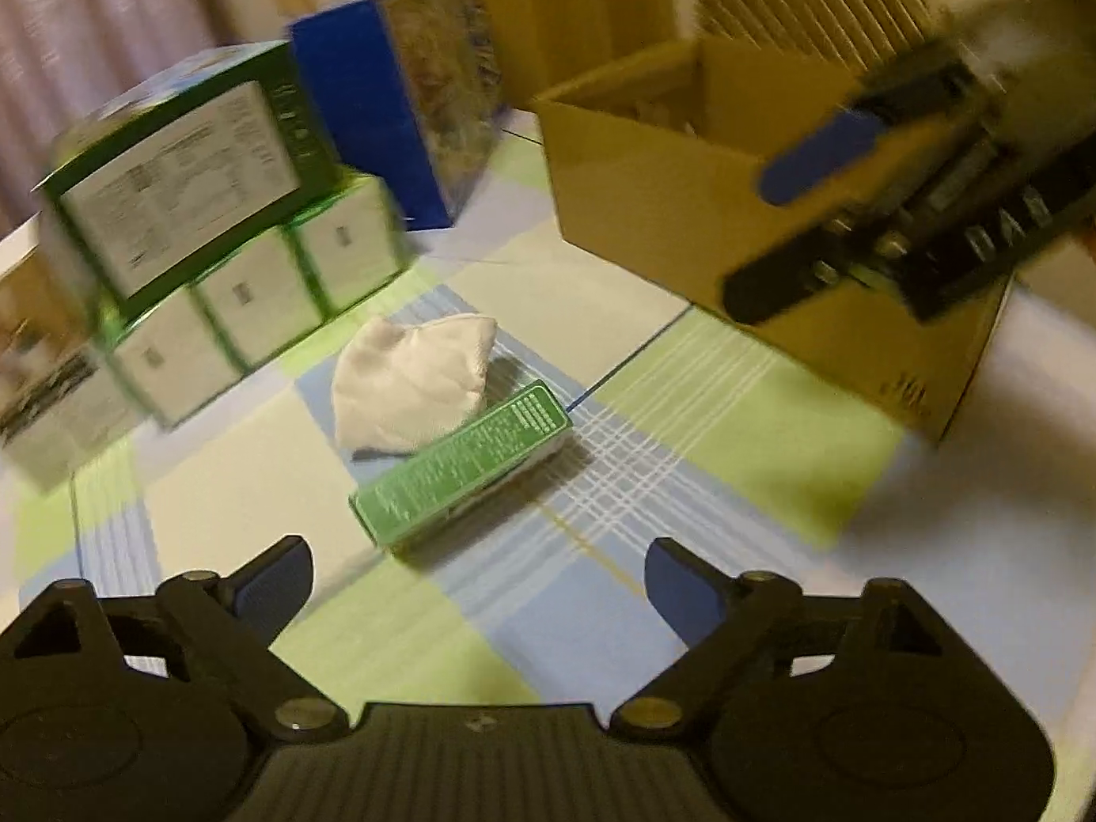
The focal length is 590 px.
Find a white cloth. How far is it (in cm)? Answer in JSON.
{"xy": [405, 386], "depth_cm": 32.7}
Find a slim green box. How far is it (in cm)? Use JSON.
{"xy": [519, 432], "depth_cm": 28.6}
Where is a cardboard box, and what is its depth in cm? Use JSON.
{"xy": [211, 150], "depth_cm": 35.2}
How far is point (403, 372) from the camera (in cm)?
32.7
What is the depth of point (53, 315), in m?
0.354
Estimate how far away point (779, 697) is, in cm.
5.7
